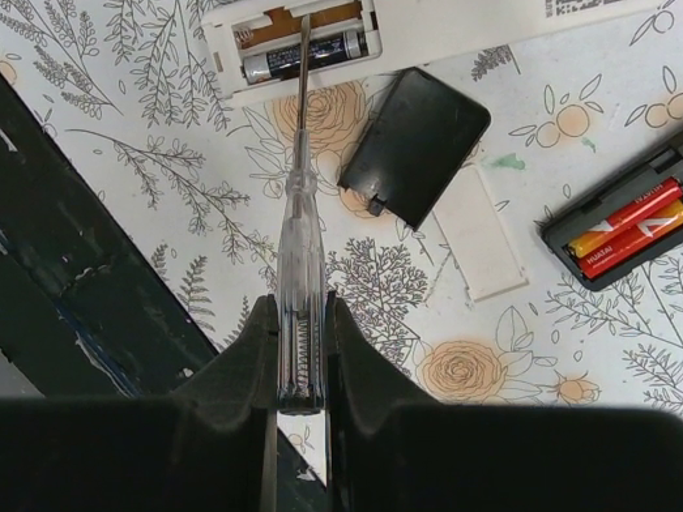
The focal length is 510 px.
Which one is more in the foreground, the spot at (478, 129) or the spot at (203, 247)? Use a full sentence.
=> Looking at the spot at (478, 129) and the spot at (203, 247), the camera sits closer to the spot at (478, 129).
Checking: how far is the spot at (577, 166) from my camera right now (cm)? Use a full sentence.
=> The range from the camera to the spot at (577, 166) is 20.6 centimeters.
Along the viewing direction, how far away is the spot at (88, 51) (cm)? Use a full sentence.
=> The estimated depth of the spot at (88, 51) from the camera is 20.4 centimeters.
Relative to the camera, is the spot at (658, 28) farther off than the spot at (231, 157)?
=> No.
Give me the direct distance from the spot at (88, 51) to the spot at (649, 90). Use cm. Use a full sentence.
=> The distance from the spot at (88, 51) to the spot at (649, 90) is 22.0 centimeters.
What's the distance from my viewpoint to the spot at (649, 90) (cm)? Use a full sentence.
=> The estimated depth of the spot at (649, 90) from the camera is 19.1 centimeters.
